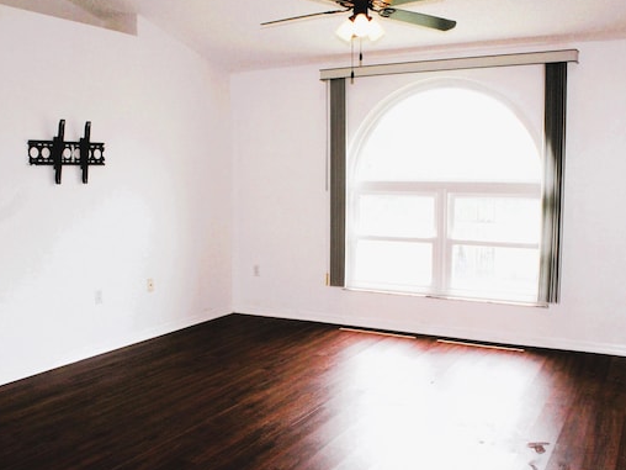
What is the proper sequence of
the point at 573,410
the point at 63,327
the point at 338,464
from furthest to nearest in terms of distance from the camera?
the point at 63,327
the point at 573,410
the point at 338,464

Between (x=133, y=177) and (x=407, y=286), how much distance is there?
2.70 m

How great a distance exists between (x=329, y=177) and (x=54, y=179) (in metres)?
2.59

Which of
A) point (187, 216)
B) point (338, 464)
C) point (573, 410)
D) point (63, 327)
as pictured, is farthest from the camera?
point (187, 216)

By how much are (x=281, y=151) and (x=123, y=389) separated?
121 inches

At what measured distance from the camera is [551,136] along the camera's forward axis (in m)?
5.30

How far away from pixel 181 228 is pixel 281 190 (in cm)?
111

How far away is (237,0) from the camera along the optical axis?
16.3ft

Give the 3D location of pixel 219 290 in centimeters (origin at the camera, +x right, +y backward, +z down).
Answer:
(-97, -665, 58)

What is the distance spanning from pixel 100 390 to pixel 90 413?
0.44m

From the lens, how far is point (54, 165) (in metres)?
4.74

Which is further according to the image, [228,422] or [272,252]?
[272,252]

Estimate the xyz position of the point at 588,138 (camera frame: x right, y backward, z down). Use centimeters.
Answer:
(220, -523, -77)

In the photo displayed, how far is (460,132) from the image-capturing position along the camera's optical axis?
5.82 m

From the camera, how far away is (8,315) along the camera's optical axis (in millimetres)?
4447

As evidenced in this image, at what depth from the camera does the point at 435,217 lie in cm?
595

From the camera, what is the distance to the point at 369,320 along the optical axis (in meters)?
6.16

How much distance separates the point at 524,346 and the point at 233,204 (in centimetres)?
321

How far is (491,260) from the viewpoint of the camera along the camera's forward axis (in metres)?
5.77

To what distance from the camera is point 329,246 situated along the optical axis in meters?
6.33

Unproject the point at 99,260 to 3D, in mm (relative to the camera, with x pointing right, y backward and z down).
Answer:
(-1748, -5183, 211)

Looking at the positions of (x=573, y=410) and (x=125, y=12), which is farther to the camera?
(x=125, y=12)

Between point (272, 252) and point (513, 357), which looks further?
point (272, 252)
